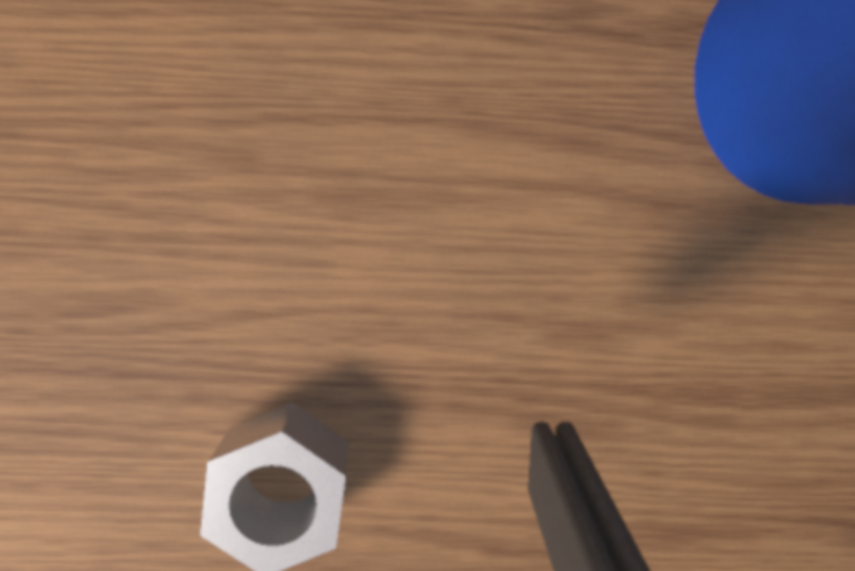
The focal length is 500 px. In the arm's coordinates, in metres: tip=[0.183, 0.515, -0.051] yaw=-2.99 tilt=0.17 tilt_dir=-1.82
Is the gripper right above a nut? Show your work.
Nut: at (263, 518)
Spot straight below the gripper: (500, 382)
Gap right in the image ~ -0.063 m
Gap up in the image ~ -0.031 m
Image right, in the arm's axes = (cos(yaw), sin(yaw)) = (cos(-2.99), sin(-2.99)) = (-0.989, -0.151)
Image up, in the arm's axes = (-sin(yaw), cos(yaw)) = (0.151, -0.989)
Move = gap right * image right + gap up * image up = -0.063 * (-0.989, -0.151) + (-0.031) * (0.151, -0.989) = (0.058, 0.040) m
Target = tip + move = (0.183, 0.515) + (0.058, 0.040) = (0.241, 0.555) m
Length of the move = sqrt(0.058**2 + 0.040**2) = 0.070 m
Lined up (within 0.02 m)? 0.070 >= 0.02, so no
